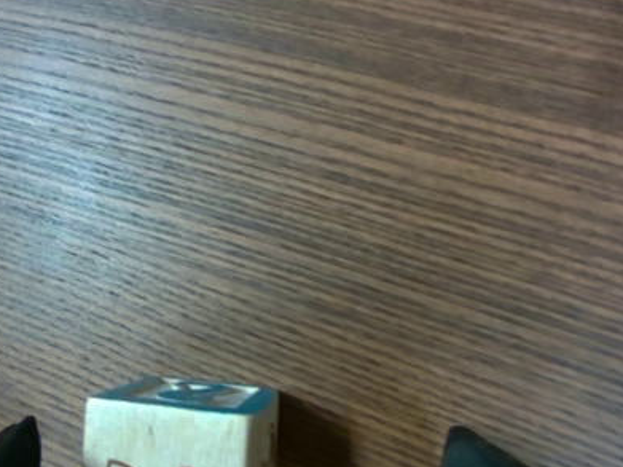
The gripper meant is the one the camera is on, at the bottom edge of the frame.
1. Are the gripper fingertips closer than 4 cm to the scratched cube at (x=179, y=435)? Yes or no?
Yes.
